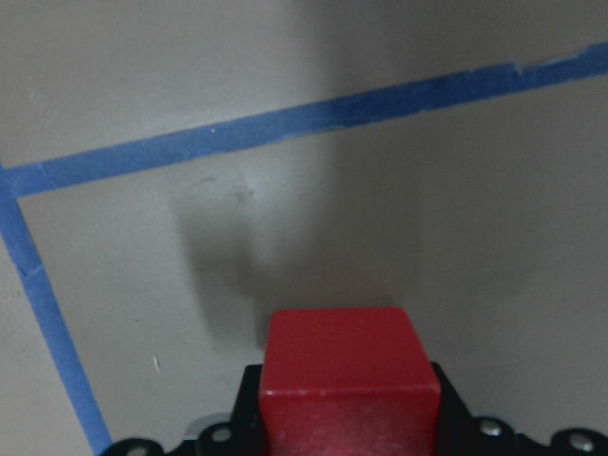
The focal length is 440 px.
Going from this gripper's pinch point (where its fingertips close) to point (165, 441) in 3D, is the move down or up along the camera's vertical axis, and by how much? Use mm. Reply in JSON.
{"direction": "down", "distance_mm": 29}

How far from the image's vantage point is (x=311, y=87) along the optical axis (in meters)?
0.140

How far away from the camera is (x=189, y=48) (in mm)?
136

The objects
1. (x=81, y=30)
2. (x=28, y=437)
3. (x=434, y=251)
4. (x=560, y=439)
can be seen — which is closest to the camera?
(x=560, y=439)

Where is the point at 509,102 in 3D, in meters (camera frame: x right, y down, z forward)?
(0.066, -0.041, 0.143)

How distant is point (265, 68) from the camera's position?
0.138m

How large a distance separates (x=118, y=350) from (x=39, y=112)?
0.290 feet

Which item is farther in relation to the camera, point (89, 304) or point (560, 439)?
point (89, 304)

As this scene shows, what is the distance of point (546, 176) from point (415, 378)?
83 mm

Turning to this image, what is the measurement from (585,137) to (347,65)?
8.3 cm

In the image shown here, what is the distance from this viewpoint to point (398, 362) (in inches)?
5.20

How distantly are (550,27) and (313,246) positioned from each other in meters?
0.102

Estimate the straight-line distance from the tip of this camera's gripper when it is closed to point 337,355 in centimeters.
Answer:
3.1

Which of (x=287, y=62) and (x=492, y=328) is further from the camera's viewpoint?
(x=492, y=328)

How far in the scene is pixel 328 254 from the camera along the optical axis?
15.7 centimetres

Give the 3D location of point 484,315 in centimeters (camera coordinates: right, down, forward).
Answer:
(6.7, 3.2, 16.5)

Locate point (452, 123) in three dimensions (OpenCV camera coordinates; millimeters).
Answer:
(48, -35, 144)

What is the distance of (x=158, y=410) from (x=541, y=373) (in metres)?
0.152

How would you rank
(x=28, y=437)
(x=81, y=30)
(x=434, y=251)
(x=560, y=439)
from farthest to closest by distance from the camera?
(x=28, y=437) > (x=434, y=251) > (x=81, y=30) > (x=560, y=439)

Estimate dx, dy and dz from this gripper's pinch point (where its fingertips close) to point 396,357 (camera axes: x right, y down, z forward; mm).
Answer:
(15, -19, -26)

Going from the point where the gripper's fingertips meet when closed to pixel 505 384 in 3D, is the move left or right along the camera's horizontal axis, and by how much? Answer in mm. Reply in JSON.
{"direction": "right", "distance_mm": 67}

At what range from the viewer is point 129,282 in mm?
159

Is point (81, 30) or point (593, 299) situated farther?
point (593, 299)

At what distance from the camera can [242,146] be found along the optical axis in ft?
0.477

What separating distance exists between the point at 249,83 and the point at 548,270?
124mm

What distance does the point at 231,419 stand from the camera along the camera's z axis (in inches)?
4.70

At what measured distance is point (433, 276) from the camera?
160 millimetres
